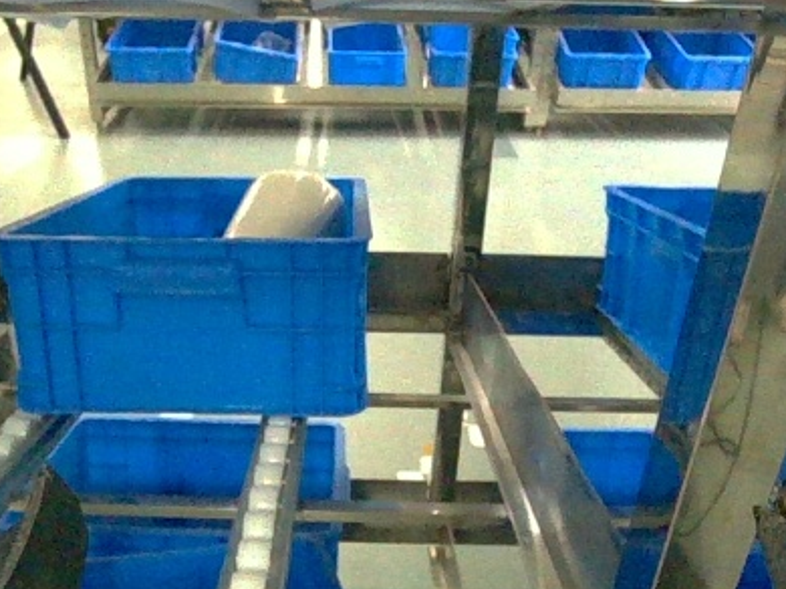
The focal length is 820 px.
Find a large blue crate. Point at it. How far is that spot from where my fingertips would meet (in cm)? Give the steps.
Where the fingertips would meet: pixel (426, 517), depth ≈ 10.0 cm
Large blue crate: pixel (144, 311), depth ≈ 70.2 cm
Forward = object depth - fingertip depth = 70.2 - 10.0 = 60.2 cm
Right of the fingertips ≈ -19.0 cm
Down from the fingertips ≈ -4.2 cm
Straight-line distance = √(forward² + right² + down²) = √(60.2² + (-19.0)² + (-4.2)²) = 63.3 cm
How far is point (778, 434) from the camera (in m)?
0.32
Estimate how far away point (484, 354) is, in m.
0.91
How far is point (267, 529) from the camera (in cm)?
58.7
